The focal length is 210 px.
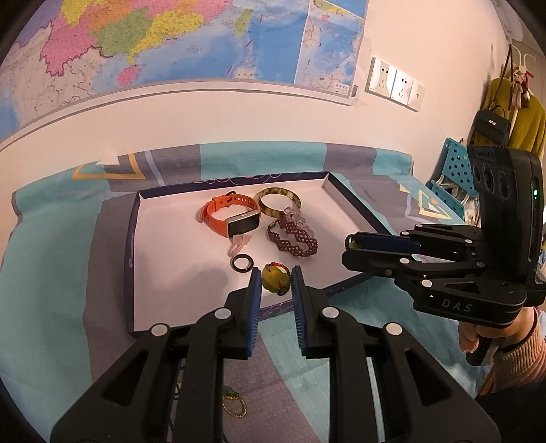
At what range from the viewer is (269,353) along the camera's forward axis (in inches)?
5.88

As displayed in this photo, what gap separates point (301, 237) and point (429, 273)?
15.0 centimetres

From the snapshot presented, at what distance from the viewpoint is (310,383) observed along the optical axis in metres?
0.131

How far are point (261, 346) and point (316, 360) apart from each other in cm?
4.9

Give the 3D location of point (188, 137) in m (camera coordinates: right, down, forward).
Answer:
(-0.144, -0.138, 0.309)

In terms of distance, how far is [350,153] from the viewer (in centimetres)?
44.8

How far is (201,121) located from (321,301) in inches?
12.74

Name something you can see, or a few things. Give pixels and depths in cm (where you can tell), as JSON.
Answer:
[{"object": "orange watch", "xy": [227, 215]}, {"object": "maroon beaded bracelet", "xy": [293, 237]}, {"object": "brown bangle", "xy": [278, 201]}, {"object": "pink charm", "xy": [237, 245], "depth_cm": 22.4}, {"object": "white floor", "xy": [164, 273], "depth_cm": 18.6}, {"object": "blue chair", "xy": [448, 174], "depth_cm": 67.1}]

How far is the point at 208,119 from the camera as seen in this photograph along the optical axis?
0.998 ft

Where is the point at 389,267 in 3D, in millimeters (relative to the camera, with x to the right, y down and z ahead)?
(79, 33, 127)

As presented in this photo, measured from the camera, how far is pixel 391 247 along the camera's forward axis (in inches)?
6.14

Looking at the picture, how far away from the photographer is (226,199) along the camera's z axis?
268 mm

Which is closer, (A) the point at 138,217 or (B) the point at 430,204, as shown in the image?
(A) the point at 138,217

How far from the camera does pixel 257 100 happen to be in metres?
0.315

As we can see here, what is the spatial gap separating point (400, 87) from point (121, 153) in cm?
62.8

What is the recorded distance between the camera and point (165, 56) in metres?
0.203

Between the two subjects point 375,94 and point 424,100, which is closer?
point 375,94

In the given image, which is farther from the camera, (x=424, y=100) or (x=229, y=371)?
(x=424, y=100)
